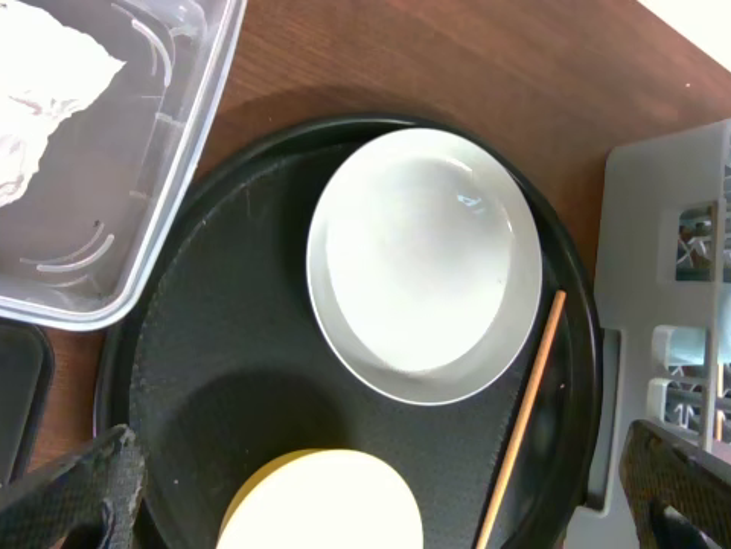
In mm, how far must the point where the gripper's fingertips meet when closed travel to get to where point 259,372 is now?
221

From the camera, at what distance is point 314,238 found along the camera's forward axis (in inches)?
12.40

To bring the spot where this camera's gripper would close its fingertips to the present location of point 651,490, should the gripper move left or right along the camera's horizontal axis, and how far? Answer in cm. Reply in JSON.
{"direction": "right", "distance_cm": 4.7}

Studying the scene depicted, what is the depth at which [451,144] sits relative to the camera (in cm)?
35.4

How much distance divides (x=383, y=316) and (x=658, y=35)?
43.4cm

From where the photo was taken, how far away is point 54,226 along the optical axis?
26.0 centimetres

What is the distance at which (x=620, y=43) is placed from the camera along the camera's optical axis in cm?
47.2

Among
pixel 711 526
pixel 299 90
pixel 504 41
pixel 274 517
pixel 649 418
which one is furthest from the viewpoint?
pixel 504 41

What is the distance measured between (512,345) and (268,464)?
190 millimetres

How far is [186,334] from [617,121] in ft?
1.40

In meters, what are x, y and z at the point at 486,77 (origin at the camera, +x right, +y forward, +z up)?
(0.099, 0.397, 0.160)

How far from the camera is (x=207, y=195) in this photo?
286mm

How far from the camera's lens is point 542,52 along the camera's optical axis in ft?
1.40

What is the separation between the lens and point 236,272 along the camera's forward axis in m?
0.30

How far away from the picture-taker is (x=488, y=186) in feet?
1.20

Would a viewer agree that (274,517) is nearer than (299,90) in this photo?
Yes

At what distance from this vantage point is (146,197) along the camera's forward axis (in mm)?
280

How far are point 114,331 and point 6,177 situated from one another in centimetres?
8.8

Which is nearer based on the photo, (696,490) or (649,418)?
(696,490)

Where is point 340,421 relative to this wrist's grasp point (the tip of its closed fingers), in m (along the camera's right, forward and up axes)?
(-0.019, 0.228, -0.062)

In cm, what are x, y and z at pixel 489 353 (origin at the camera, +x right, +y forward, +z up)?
(9.3, 36.6, -5.9)

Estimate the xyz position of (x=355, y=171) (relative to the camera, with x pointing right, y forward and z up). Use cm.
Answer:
(-0.6, 33.2, 6.9)

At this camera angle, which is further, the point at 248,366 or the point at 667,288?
the point at 667,288

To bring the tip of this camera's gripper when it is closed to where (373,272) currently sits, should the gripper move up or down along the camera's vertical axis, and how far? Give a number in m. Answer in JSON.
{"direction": "up", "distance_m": 0.035}

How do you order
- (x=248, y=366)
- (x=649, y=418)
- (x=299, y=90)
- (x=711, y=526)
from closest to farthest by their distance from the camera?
(x=711, y=526) < (x=248, y=366) < (x=299, y=90) < (x=649, y=418)

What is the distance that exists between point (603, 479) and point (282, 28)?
40.8 cm

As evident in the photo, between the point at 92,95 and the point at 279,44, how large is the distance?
12.0cm
